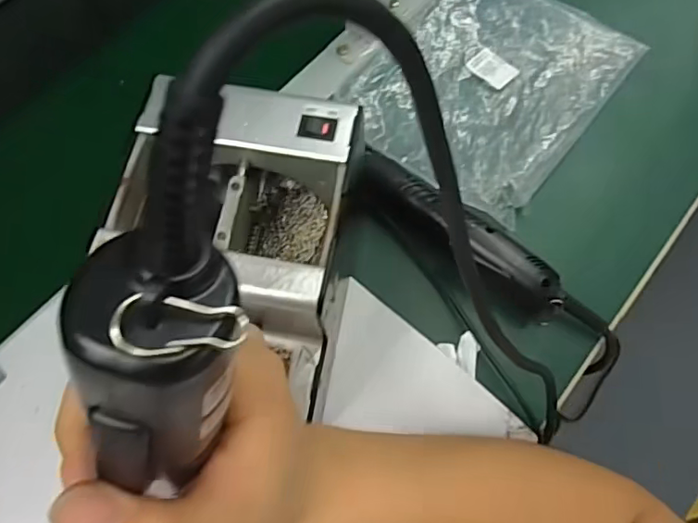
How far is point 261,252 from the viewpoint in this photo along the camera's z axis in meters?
0.36

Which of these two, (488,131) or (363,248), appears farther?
(488,131)

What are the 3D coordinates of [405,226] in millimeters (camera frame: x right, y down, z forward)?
(44, -28, 424)

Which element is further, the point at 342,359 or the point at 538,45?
the point at 538,45

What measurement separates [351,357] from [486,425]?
0.332 ft

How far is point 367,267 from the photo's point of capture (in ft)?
1.38

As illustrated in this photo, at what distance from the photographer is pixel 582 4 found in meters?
0.75

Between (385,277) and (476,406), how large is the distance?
0.11 metres

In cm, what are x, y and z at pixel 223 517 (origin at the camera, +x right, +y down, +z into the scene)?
(-3.9, 7.9, 17.8)

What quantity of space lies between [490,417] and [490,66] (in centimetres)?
30.3

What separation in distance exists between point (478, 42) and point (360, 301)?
268mm

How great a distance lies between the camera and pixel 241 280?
268mm

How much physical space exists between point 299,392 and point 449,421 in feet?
0.38

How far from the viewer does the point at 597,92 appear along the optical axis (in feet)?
1.56

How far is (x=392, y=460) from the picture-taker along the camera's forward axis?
270mm

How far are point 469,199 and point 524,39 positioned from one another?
0.18m

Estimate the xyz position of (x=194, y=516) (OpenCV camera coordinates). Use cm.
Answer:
(-4.5, 7.4, 16.7)

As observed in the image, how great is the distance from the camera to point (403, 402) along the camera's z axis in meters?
0.38

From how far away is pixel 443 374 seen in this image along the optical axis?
38.7cm

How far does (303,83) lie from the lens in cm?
47.8

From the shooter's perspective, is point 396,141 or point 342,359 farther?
point 396,141
